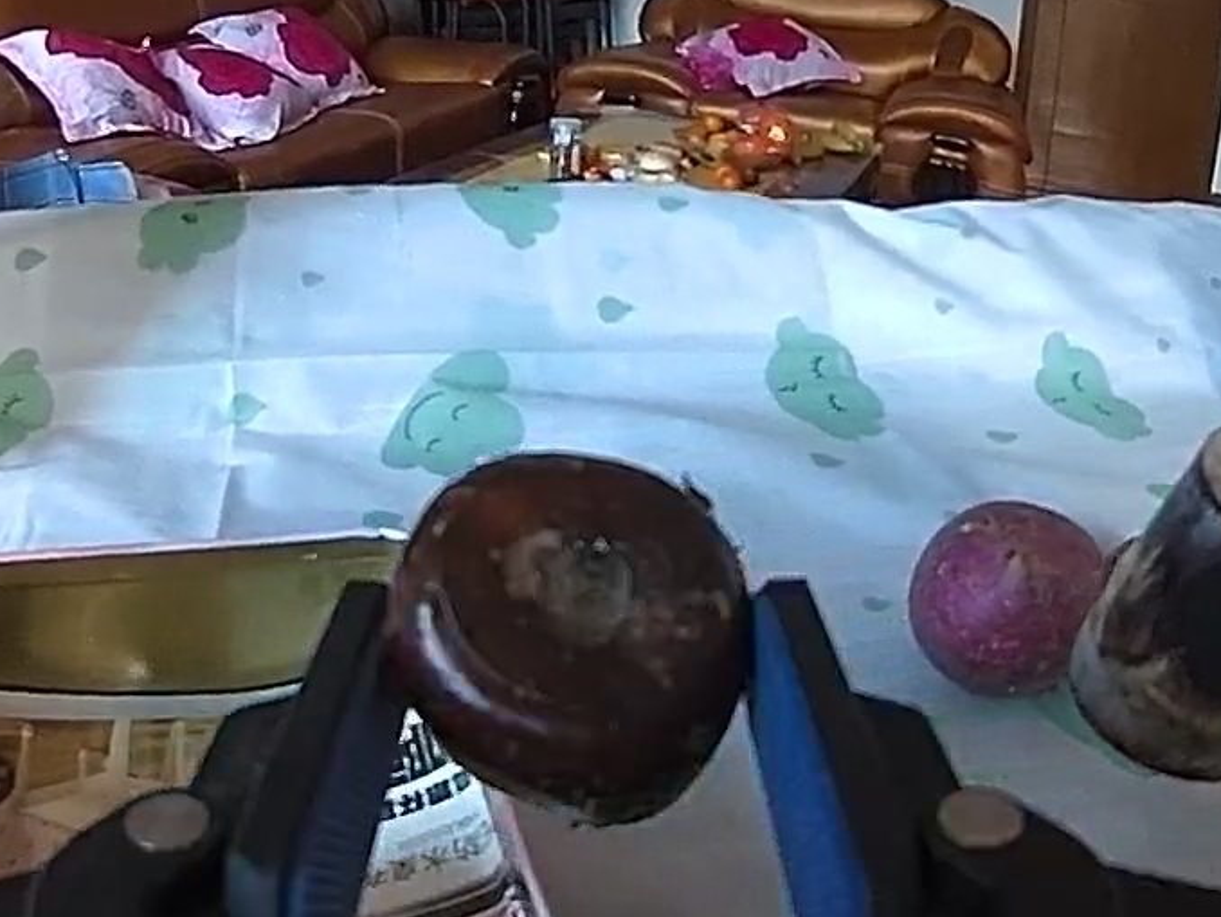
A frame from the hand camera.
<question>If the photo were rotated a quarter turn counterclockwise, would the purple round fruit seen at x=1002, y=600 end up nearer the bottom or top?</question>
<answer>Top.</answer>
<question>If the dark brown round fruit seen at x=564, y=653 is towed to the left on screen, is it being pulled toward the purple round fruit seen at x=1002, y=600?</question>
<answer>No.</answer>
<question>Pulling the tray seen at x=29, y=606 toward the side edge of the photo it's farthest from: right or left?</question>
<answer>Right.</answer>
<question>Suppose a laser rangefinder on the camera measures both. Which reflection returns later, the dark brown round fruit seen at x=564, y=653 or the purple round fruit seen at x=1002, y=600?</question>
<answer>The purple round fruit.</answer>
